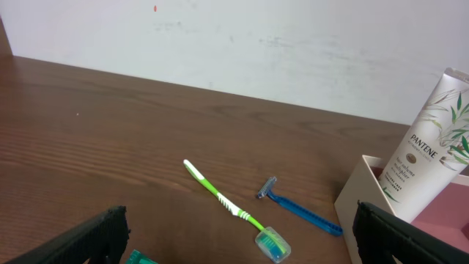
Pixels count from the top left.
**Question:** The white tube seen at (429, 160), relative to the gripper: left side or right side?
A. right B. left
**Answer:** A

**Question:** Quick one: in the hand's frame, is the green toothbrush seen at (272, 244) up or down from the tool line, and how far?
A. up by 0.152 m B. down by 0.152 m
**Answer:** B

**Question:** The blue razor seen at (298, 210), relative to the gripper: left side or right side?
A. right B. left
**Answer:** A

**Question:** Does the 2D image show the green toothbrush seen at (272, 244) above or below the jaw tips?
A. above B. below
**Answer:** B

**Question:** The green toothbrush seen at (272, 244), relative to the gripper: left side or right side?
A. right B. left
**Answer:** A

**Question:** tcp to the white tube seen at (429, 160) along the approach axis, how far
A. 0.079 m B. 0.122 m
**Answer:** B

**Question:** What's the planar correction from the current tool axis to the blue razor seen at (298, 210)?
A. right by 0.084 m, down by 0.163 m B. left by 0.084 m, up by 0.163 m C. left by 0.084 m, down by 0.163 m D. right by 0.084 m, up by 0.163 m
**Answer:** A

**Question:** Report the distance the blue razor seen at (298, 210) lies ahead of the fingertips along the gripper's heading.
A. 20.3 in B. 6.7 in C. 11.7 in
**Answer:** B

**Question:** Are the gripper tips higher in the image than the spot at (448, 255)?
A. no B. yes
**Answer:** B

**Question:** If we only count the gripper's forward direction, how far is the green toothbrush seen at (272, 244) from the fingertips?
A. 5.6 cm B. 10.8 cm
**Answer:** B

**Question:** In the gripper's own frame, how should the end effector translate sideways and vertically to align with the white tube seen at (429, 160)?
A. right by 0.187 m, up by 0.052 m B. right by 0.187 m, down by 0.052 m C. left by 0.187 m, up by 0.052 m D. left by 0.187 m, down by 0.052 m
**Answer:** B

